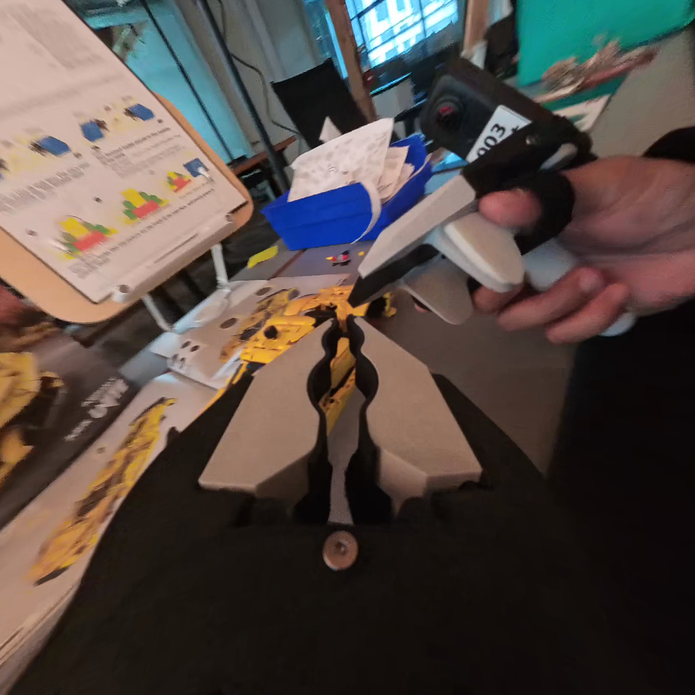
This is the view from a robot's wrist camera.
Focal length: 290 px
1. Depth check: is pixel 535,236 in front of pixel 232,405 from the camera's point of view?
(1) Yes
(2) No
2
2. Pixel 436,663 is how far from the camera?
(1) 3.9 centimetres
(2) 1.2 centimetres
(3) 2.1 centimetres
1
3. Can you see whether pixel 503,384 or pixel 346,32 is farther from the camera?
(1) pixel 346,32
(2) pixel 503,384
1
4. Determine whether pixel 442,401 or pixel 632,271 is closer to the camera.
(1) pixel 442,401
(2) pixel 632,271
1
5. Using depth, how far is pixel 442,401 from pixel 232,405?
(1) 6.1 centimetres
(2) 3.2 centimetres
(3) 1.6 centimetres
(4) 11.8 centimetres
1
